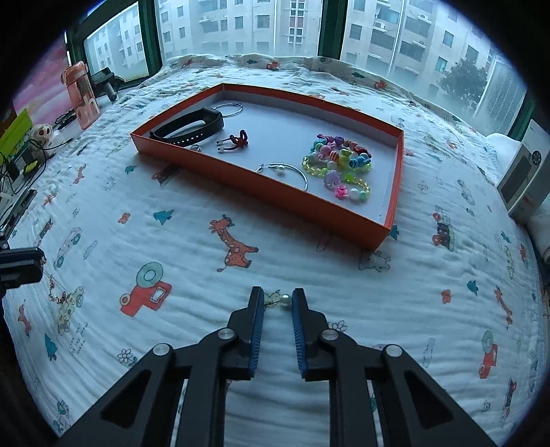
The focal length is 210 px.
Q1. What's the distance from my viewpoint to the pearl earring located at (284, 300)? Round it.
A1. approx. 13 cm

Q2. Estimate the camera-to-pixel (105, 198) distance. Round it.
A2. approx. 18 cm

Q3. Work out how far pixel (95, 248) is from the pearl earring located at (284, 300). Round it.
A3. approx. 17 cm

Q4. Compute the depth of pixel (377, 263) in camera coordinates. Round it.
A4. approx. 14 cm

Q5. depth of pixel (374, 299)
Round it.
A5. approx. 13 cm

